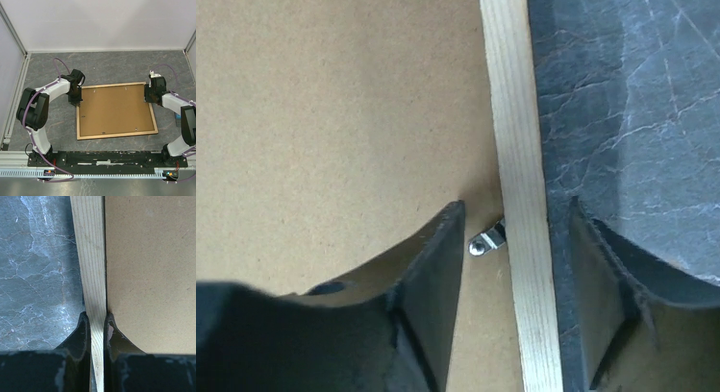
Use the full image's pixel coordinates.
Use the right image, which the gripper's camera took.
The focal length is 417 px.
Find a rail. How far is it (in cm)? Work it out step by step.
Position in the image: (511, 248)
Endpoints: (498, 163), (541, 158)
Apparent span = √((541 - 498)² + (163 - 158)²) = 43 px
Actual span ≈ 1.5 cm
Depth = focal length · actual span / apparent span = 417 · 1.5 / 43 = 14.5 cm
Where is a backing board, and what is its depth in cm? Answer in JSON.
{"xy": [308, 104], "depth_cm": 15.2}
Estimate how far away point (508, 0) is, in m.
0.134
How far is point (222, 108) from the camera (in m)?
0.153
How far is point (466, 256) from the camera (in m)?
0.166
